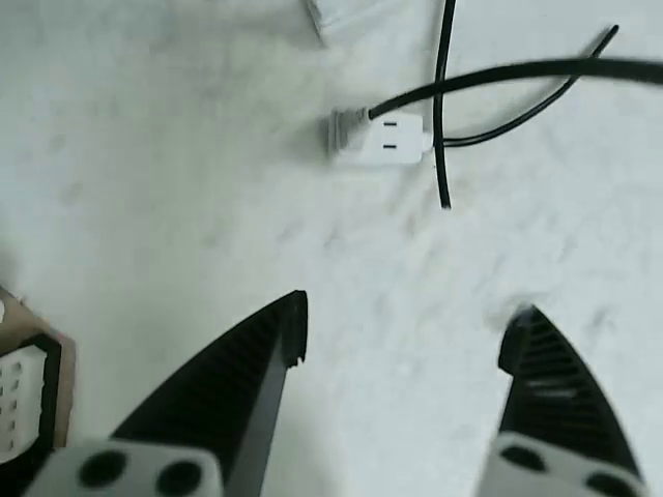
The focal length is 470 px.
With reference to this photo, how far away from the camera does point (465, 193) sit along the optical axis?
257 millimetres

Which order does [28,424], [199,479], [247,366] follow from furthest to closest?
[28,424]
[247,366]
[199,479]

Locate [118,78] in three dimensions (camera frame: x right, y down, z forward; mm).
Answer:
(-119, -92, 252)

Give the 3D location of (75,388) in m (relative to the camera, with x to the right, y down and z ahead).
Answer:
(-0.144, 0.076, 0.255)

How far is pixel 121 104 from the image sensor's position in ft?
0.83

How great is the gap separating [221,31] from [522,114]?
170 millimetres

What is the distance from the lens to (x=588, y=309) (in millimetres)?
260

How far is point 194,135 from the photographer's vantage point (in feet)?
0.83

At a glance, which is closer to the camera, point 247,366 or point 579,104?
point 247,366

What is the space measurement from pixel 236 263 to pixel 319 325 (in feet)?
0.19

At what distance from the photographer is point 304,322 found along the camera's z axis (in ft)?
0.44

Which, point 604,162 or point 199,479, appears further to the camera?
point 604,162

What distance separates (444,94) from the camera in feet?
0.84

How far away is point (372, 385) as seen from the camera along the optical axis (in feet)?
0.84

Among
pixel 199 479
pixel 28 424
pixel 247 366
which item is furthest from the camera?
pixel 28 424

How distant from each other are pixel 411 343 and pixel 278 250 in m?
0.09

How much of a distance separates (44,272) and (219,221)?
98mm

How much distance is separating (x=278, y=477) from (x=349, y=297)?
0.348 feet

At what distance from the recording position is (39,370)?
24.4 cm

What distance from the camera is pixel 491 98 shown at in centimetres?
25.7

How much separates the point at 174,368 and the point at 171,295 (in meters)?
0.04

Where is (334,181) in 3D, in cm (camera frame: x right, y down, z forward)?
(-0.4, -3.7, 25.6)
